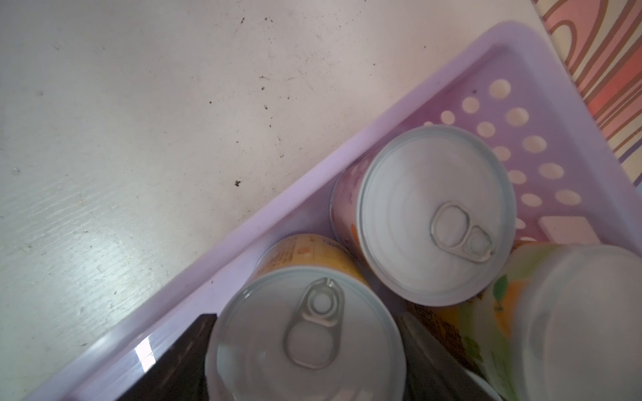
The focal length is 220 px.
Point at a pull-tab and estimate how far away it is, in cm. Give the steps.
Position in the image: (473, 247)
Edge pixels: (436, 211), (484, 261)
Span in pixels = √((484 - 436)² + (261 - 211)²) = 69 px
Real span ≈ 2.9 cm
Distance = focal length · real span / span in pixels = 220 · 2.9 / 69 = 9.2 cm
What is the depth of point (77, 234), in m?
0.134
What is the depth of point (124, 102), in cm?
14.2
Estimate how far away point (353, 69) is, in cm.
16.8
